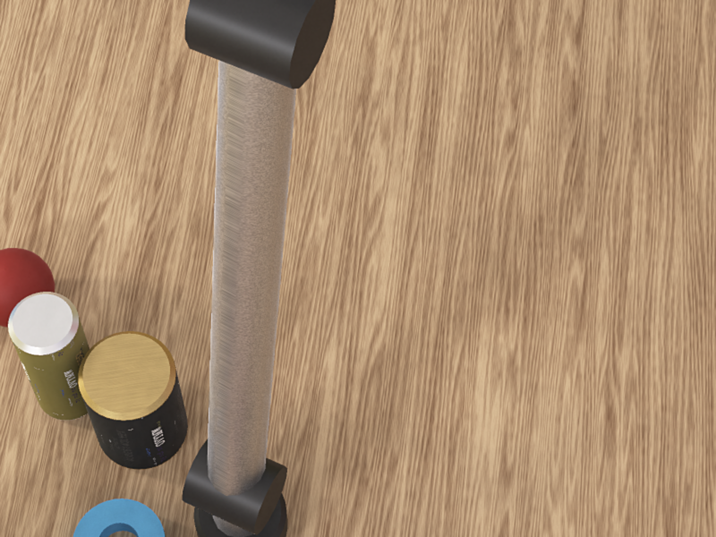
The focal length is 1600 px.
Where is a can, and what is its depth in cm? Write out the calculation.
Position in the image: (133, 399)
Opposite edges: (88, 411), (180, 388)
Size in pixels = sqrt((180 - 88)**2 + (411 - 388)**2) = 95 px
Real size ~ 7.1 cm
Depth = focal length * real size / size in pixels = 1600 * 7.1 / 95 = 119.6 cm
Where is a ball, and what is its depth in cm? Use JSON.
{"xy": [21, 278], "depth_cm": 129.7}
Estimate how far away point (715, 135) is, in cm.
144.2
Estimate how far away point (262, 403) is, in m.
1.073
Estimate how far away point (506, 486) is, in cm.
128.2
